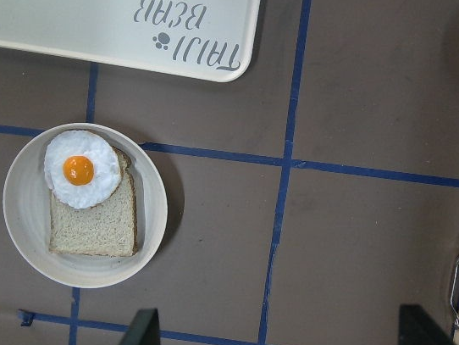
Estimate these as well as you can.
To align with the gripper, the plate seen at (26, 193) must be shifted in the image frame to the right.
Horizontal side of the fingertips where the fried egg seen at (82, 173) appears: left
